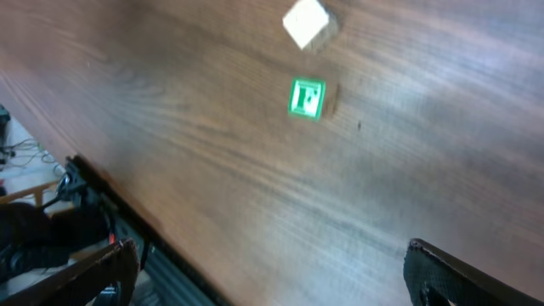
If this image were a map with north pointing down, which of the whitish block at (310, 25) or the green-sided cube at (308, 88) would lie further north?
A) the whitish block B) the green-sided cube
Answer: B) the green-sided cube
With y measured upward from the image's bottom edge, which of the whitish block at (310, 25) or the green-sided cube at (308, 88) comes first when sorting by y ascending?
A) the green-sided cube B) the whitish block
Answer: A) the green-sided cube
